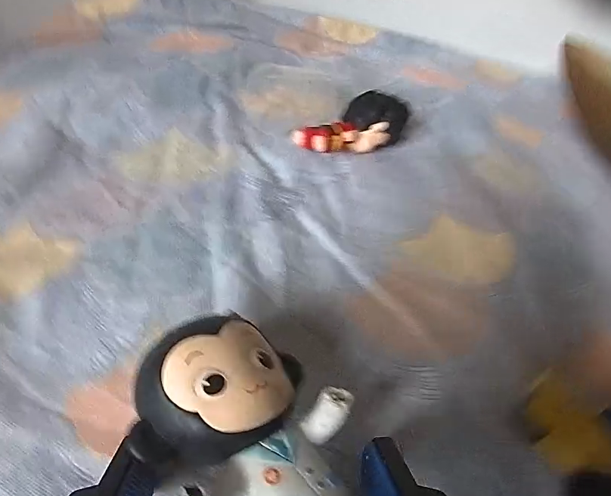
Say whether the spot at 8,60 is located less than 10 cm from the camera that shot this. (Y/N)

N

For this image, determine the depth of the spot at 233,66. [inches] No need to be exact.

About 11 in from the camera.

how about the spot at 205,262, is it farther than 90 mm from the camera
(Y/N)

Y

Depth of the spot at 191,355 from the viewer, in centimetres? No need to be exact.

10 cm.

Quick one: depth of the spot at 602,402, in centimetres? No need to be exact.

Roughly 15 cm.

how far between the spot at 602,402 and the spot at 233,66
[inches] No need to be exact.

Around 11 in.

